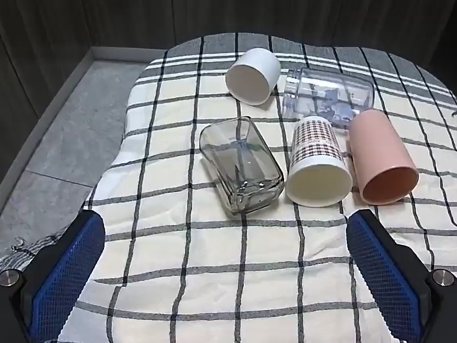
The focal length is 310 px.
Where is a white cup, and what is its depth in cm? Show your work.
Location: (253, 75)
Opposite edges: (239, 100), (267, 50)
Apparent size = √((267 - 239)² + (100 - 50)²) = 57 px
True size ≈ 8.3 cm
Depth = focal length × true size / apparent size = 310 × 8.3 / 57 = 45.1 cm
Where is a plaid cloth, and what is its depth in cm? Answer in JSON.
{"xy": [204, 317], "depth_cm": 25.7}
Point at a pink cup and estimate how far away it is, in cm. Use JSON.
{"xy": [383, 165], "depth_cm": 30.7}
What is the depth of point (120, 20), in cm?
114.1
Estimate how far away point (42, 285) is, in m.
0.063
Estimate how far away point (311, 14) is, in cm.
101.5
